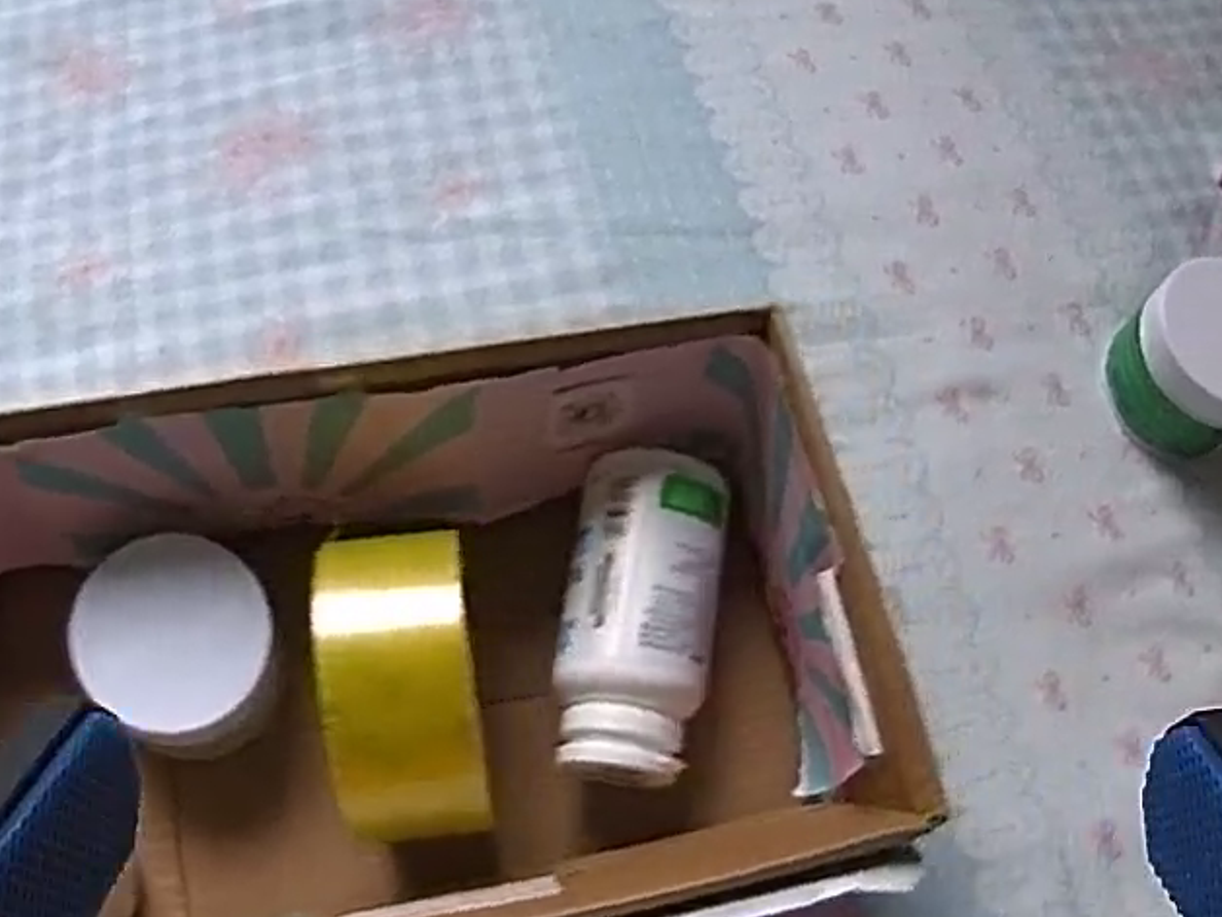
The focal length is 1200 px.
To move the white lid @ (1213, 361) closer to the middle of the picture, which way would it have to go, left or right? left
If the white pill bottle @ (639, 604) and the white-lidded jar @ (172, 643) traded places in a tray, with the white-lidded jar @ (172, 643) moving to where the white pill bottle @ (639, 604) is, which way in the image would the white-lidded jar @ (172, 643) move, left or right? right
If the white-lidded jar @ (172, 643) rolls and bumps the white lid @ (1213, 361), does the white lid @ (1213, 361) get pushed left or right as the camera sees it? right
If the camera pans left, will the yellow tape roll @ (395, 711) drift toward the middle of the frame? yes
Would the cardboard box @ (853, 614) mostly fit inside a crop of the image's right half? yes
